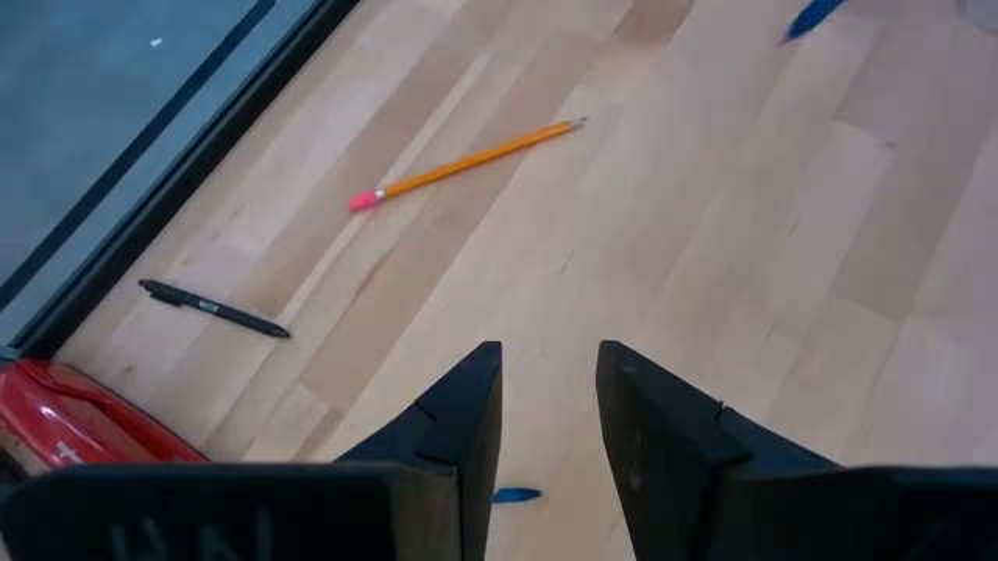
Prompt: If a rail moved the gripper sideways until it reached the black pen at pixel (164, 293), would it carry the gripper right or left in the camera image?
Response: left

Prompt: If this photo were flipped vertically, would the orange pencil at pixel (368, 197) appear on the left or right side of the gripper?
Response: left

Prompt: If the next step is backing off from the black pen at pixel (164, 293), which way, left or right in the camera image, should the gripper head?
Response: right

